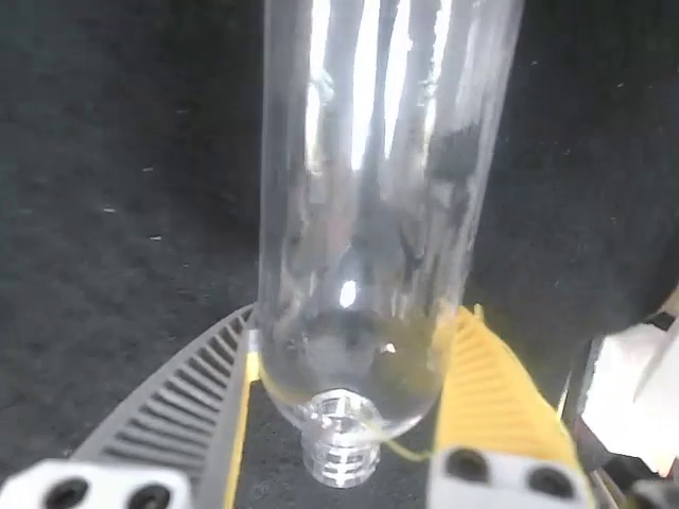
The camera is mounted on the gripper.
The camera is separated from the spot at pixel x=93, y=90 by 0.12 m.
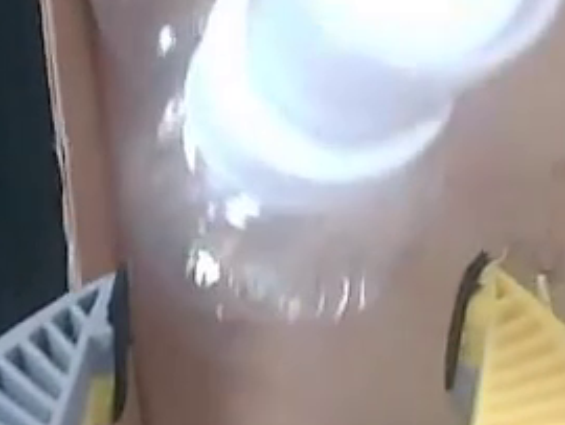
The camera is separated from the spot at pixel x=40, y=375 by 0.11 m.
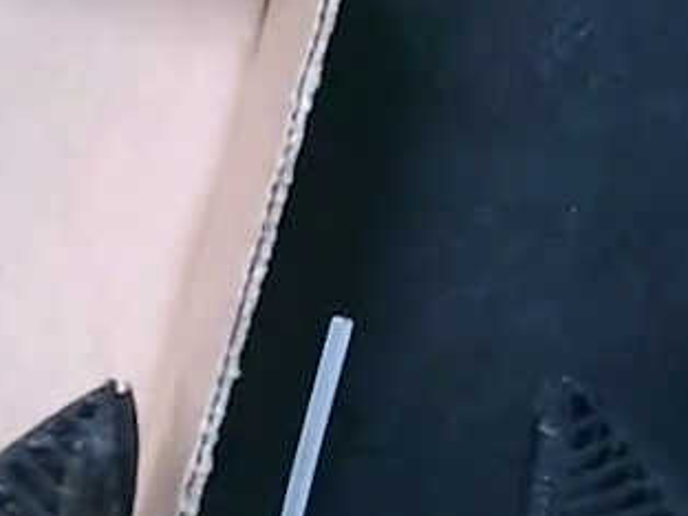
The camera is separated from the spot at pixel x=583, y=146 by 0.17 m.
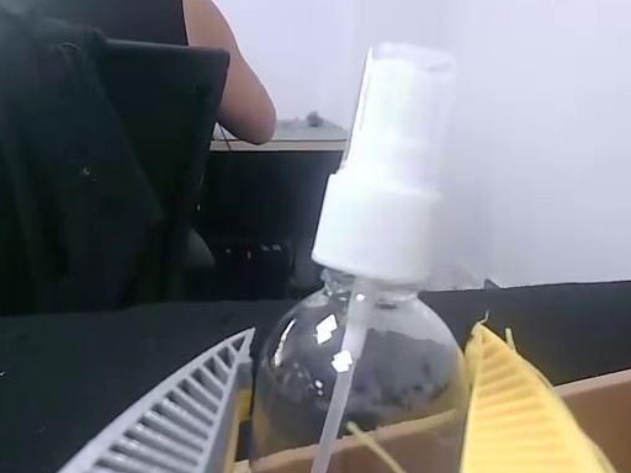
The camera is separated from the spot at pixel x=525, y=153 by 1.22 m.
